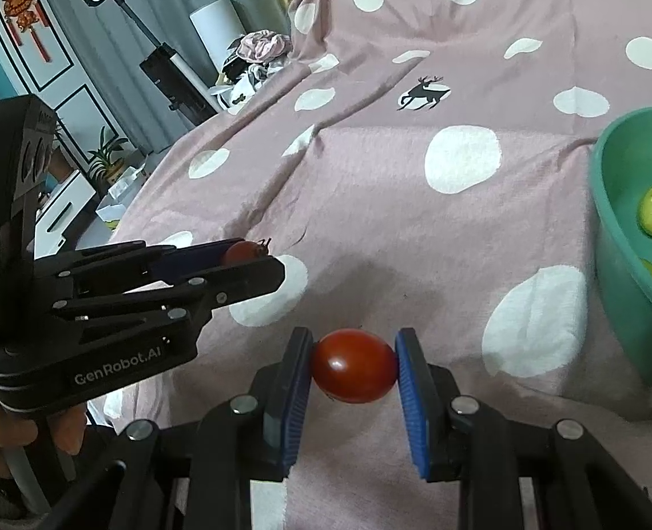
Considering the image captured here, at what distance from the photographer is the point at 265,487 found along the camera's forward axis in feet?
0.46

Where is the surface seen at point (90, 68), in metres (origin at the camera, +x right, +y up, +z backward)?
(-1.635, 1.285, -1.694)

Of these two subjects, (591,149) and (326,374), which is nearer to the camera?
(326,374)

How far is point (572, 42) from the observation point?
1.090ft

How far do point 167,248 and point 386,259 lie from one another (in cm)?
14.9

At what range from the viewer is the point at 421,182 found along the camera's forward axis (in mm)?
293

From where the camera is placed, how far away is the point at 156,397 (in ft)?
0.75

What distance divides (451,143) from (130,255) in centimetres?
26.0

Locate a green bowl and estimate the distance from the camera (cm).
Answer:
(617, 241), 10.1 cm

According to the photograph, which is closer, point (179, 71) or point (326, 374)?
point (326, 374)

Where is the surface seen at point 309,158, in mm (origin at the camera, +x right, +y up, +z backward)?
(-19, 111, -354)

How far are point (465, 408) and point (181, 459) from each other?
0.07 m

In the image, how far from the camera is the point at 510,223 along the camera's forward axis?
214mm

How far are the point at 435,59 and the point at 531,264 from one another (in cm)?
44.2

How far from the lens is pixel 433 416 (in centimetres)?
7.5

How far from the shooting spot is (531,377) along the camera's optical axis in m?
0.13

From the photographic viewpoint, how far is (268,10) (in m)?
1.07

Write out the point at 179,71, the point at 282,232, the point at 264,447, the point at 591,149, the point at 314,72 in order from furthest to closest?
the point at 179,71 > the point at 314,72 > the point at 282,232 > the point at 591,149 > the point at 264,447
